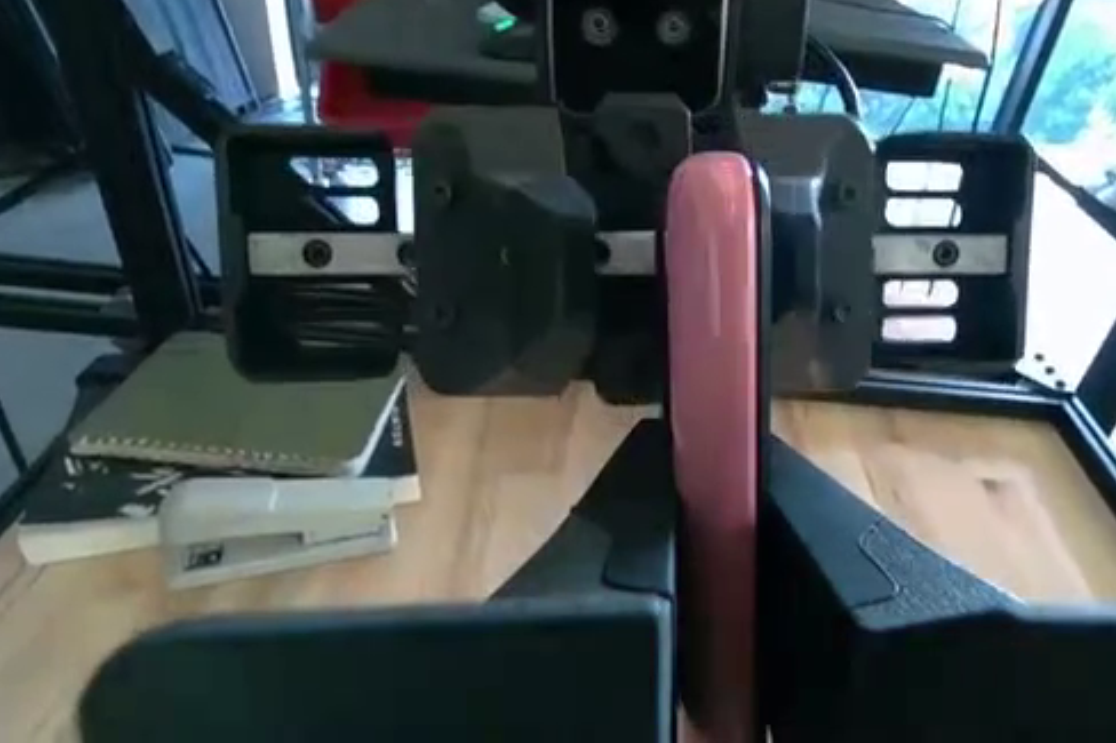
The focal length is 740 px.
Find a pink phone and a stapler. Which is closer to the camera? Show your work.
Pink phone: at (712, 213), depth ≈ 7.6 cm
Stapler: at (250, 526), depth ≈ 40.8 cm
Depths: 7.6 < 40.8
Answer: pink phone
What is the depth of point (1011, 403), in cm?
63.0
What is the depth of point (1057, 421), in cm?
62.9
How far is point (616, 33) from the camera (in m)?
0.18
